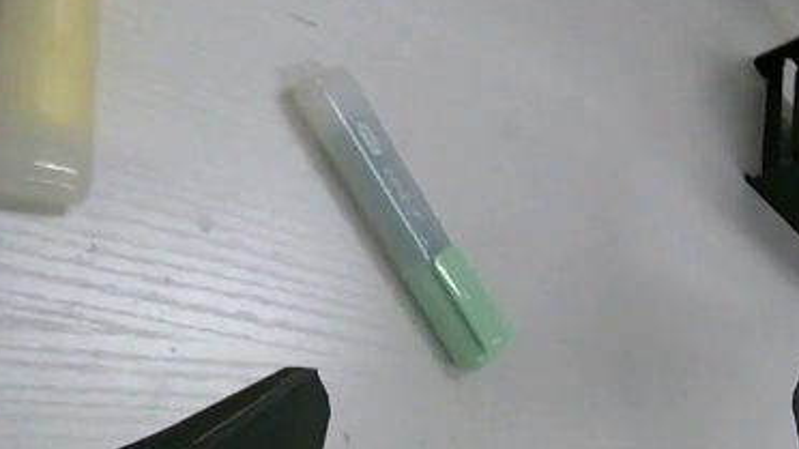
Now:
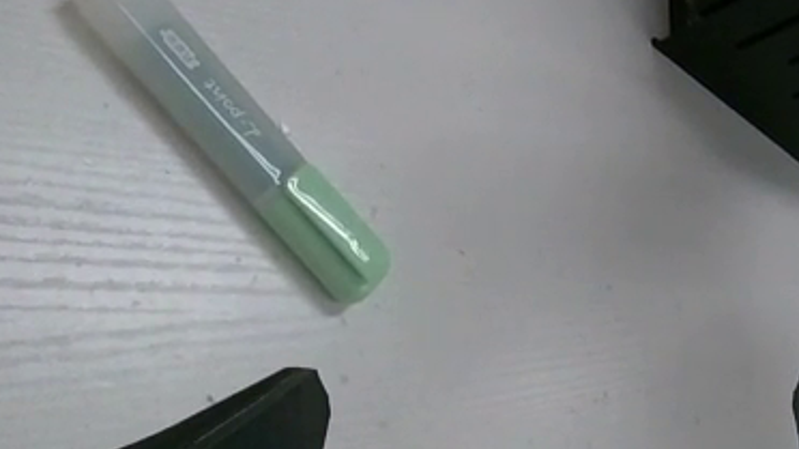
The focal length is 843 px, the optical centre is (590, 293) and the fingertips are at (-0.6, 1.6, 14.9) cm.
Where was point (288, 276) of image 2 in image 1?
[422, 339]
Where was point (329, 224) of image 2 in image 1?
[462, 298]
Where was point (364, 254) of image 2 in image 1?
[486, 329]
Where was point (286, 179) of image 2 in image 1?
[434, 256]
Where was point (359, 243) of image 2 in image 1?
[484, 319]
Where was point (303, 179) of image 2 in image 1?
[447, 258]
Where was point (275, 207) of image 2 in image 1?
[422, 278]
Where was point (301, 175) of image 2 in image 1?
[446, 254]
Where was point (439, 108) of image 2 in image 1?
[560, 213]
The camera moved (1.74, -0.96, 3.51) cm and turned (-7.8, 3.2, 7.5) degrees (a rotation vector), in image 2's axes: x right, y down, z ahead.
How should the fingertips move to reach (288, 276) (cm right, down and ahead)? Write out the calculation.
In image 1: (422, 339)
Lens distortion: small
With the camera's turn undone = (422, 339) rotated by (7.8, -3.2, -7.5) degrees = (373, 249)
Parallax in x = 373 - 288 = 85 px
Pixels from centre = 373 - 590 = -217 px
Depth = (focal length * move right - pixels from centre * move ahead) / parallax = (843 * 1.74 - (-217) * 3.51) / 85 = (1466.82 - (-761.67)) / 85 = 2228.49 / 85 = 26.2 cm
Right of the camera = (x - centre x) * depth / focal length = (288 - 590) * 26.2 / 843 = -9.4 cm
Down from the camera = (y - centre y) * depth / focal length = (276 - 293) * 26.2 / 843 = -0.5 cm
From the fingertips = (right, down, depth) - fingertips = (-9.4, -0.5, 26.2) - (-0.6, 1.6, 14.9) = (-8.8, -2.1, 11.3) cm
Is that point where the fingertips would close? no
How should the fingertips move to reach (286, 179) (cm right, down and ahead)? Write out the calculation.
In image 1: (434, 256)
Lens distortion: small
With the camera's turn undone = (434, 256) rotated by (7.8, -3.2, -7.5) degrees = (371, 163)
Parallax in x = 371 - 286 = 85 px
Pixels from centre = 371 - 590 = -219 px
Depth = (focal length * move right - pixels from centre * move ahead) / parallax = (843 * 1.74 - (-219) * 3.51) / 85 = (1466.82 - (-768.69)) / 85 = 2235.51 / 85 = 26.3 cm
Right of the camera = (x - centre x) * depth / focal length = (286 - 590) * 26.3 / 843 = -9.5 cm
Down from the camera = (y - centre y) * depth / focal length = (179 - 293) * 26.3 / 843 = -3.6 cm
From the fingertips = (right, down, depth) - fingertips = (-9.5, -3.6, 26.3) - (-0.6, 1.6, 14.9) = (-8.9, -5.2, 11.4) cm
Is that point where the fingertips would close? no
